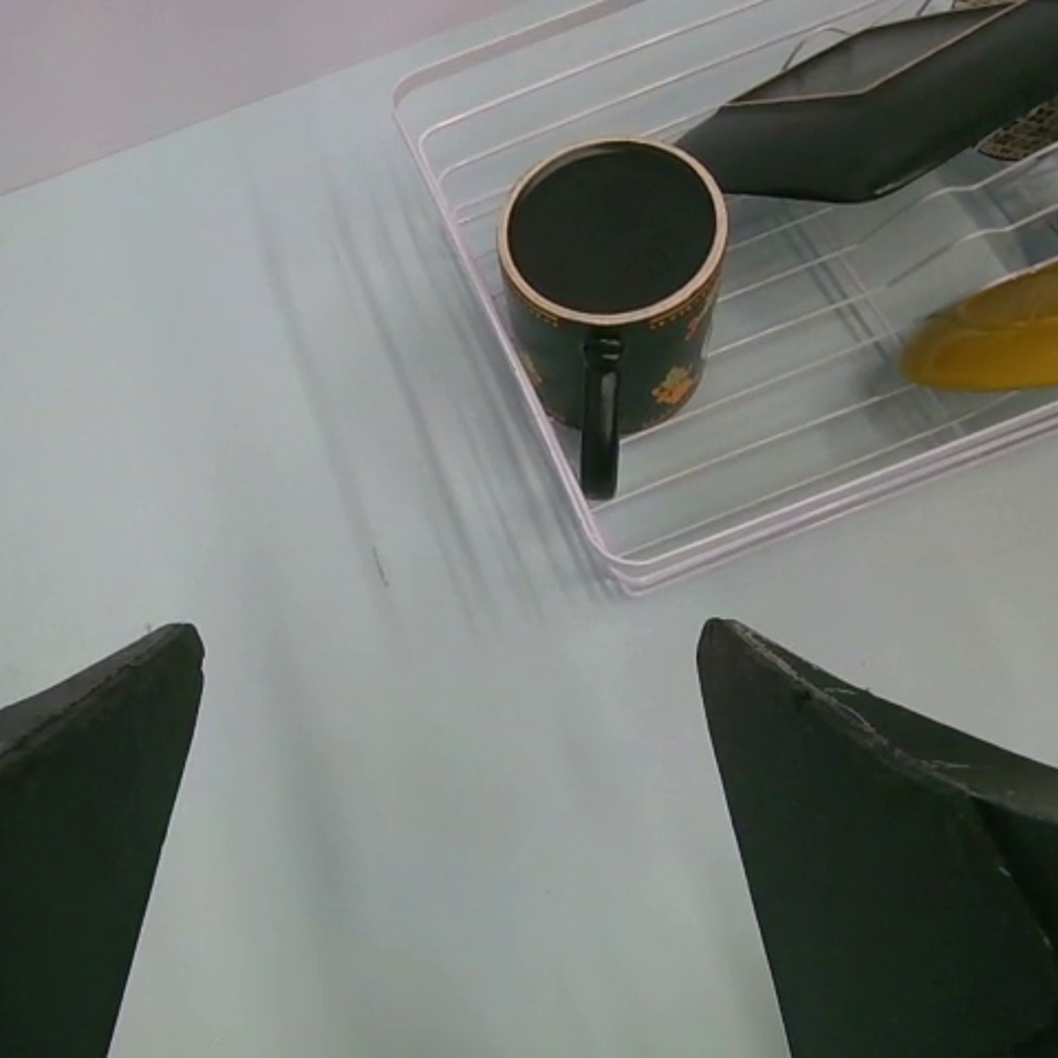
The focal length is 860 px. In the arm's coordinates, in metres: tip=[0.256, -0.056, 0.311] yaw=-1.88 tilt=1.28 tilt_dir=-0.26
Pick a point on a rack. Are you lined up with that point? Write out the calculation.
Rack: at (737, 525)
Where the gripper would land, going straight down: (554, 800)
Error right in the picture ≈ 0.104 m
Error up in the picture ≈ 0.138 m
Picture right, in the arm's axes = (cos(yaw), sin(yaw)) = (cos(-1.88), sin(-1.88)) = (-0.304, -0.953)
Picture up, in the arm's axes = (-sin(yaw), cos(yaw)) = (0.953, -0.304)
Move = error right × picture right + error up × picture up = 0.104 × (-0.304, -0.953) + 0.138 × (0.953, -0.304) = (0.100, -0.141) m
Target = tip + move = (0.256, -0.056) + (0.100, -0.141) = (0.356, -0.197) m
Length of the move = √(0.100² + (-0.141)²) = 0.173 m
Lined up (within 0.02 m)? 0.173 ≥ 0.02, so no
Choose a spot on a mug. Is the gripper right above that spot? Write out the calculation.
Mug: at (611, 276)
Where the gripper would land, going straight down: (554, 800)
Error right in the picture ≈ 0.043 m
Error up in the picture ≈ 0.213 m
Picture right, in the arm's axes = (cos(yaw), sin(yaw)) = (cos(-1.88), sin(-1.88)) = (-0.304, -0.953)
Picture up, in the arm's axes = (-sin(yaw), cos(yaw)) = (0.953, -0.304)
Move = error right × picture right + error up × picture up = 0.043 × (-0.304, -0.953) + 0.213 × (0.953, -0.304) = (0.190, -0.106) m
Target = tip + move = (0.256, -0.056) + (0.190, -0.106) = (0.446, -0.162) m
Length of the move = √(0.190² + (-0.106)²) = 0.218 m
Lined up (within 0.02 m)? 0.218 ≥ 0.02, so no
